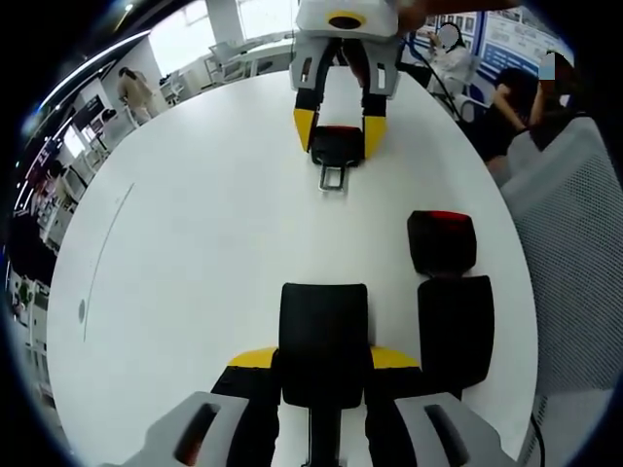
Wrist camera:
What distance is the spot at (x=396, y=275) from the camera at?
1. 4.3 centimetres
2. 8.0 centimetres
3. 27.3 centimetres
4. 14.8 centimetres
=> 4. 14.8 centimetres
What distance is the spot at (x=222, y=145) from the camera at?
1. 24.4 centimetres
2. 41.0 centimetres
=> 1. 24.4 centimetres
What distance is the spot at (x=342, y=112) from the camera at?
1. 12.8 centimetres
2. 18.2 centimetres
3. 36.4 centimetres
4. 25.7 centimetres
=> 4. 25.7 centimetres
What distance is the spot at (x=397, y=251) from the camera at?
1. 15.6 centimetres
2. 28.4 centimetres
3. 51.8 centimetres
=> 1. 15.6 centimetres
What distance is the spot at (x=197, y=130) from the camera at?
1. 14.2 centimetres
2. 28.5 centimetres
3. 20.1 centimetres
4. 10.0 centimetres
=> 2. 28.5 centimetres
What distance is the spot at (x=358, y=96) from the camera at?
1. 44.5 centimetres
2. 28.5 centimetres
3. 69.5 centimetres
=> 2. 28.5 centimetres
